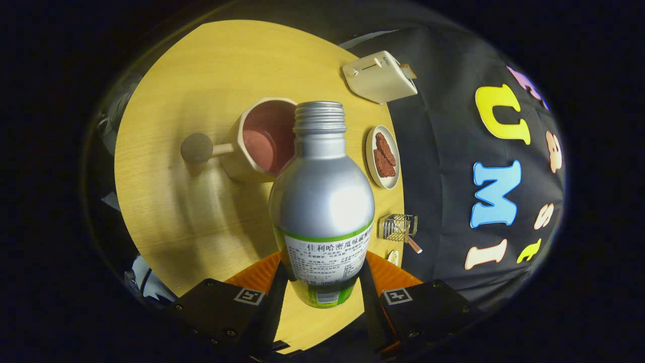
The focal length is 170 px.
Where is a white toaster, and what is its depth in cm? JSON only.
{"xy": [378, 75], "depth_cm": 30.6}
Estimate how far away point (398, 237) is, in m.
0.419
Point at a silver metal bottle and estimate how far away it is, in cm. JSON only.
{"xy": [321, 201], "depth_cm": 7.6}
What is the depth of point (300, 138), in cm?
8.2
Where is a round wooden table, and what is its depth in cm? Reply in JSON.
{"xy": [201, 101], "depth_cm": 16.7}
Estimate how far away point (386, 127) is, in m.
0.544
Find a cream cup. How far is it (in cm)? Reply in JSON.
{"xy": [261, 138], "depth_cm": 23.4}
